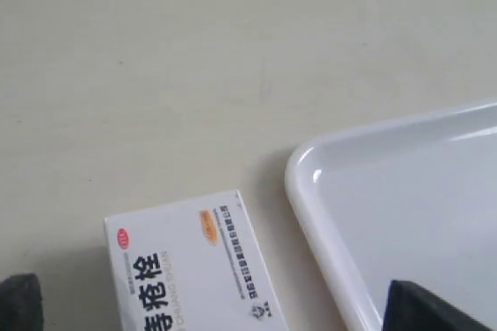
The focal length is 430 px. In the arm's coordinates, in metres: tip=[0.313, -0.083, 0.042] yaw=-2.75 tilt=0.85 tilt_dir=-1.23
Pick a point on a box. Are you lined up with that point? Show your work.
Box: pixel (198, 319)
Spot straight below the gripper: (214, 327)
Error right in the image ~ -0.005 m
Error up in the image ~ 0.002 m
Image right, in the arm's axes = (cos(yaw), sin(yaw)) = (cos(-2.75), sin(-2.75)) = (-0.924, -0.382)
Image up, in the arm's axes = (-sin(yaw), cos(yaw)) = (0.382, -0.924)
Move = error right * image right + error up * image up = -0.005 * (-0.924, -0.382) + 0.002 * (0.382, -0.924) = (0.005, 0.000) m
Goal = tip + move = (0.313, -0.083) + (0.005, 0.000) = (0.318, -0.083) m
Length of the move = sqrt(0.005**2 + 0.000**2) = 0.005 m
Lined up (within 0.02 m)? 0.005 < 0.02, so yes
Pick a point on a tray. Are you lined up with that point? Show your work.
Tray: pixel (321, 203)
Spot straight below the gripper: (214, 327)
Error right in the image ~ 0.059 m
Error up in the image ~ 0.073 m
Image right, in the arm's axes = (cos(yaw), sin(yaw)) = (cos(-2.75), sin(-2.75)) = (-0.924, -0.382)
Image up, in the arm's axes = (-sin(yaw), cos(yaw)) = (0.382, -0.924)
Move = error right * image right + error up * image up = 0.059 * (-0.924, -0.382) + 0.073 * (0.382, -0.924) = (-0.027, -0.090) m
Goal = tip + move = (0.313, -0.083) + (-0.027, -0.090) = (0.286, -0.173) m
Length of the move = sqrt((-0.027)**2 + (-0.090)**2) = 0.094 m
Lined up (within 0.02 m)? 0.094 >= 0.02, so no
